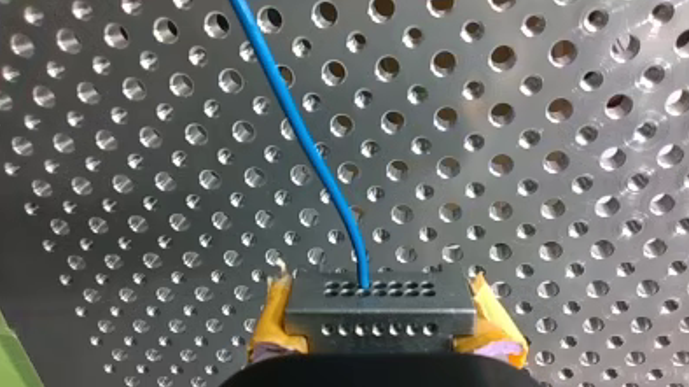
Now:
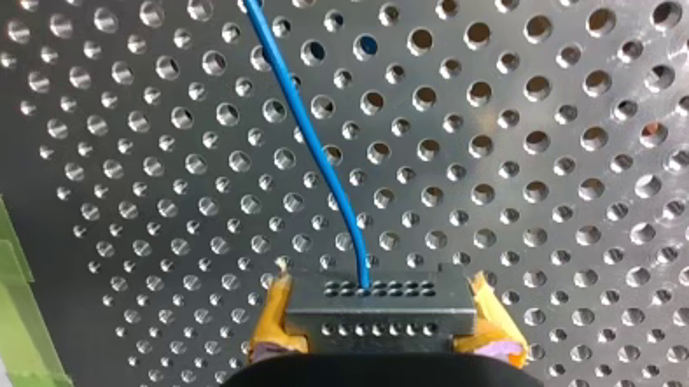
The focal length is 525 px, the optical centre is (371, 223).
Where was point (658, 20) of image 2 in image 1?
out of view
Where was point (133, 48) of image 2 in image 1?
out of view
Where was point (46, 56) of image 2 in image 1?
out of view
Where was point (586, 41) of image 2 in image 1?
out of view
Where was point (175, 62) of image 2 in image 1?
out of view
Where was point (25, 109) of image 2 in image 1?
out of view
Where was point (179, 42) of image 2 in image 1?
out of view
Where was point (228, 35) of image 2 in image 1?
out of view
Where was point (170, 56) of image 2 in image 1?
out of view
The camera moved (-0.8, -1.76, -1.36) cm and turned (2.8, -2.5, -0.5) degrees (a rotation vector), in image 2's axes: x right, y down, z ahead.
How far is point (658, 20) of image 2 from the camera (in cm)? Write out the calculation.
Match in image 1: out of view, so can't triangulate
Depth by eye ≈ 17.5 cm
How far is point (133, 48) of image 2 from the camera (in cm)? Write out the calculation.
Match in image 1: out of view, so can't triangulate
Depth by eye ≈ 20.9 cm
